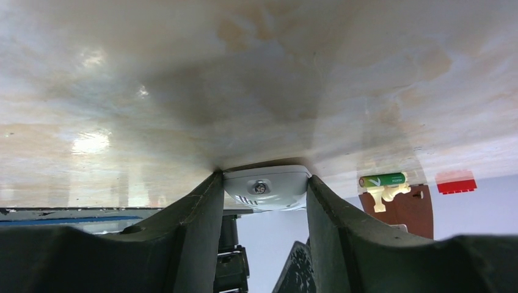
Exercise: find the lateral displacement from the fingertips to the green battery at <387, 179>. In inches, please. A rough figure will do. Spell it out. right by five inches
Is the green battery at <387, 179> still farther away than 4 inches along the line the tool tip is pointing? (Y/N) N
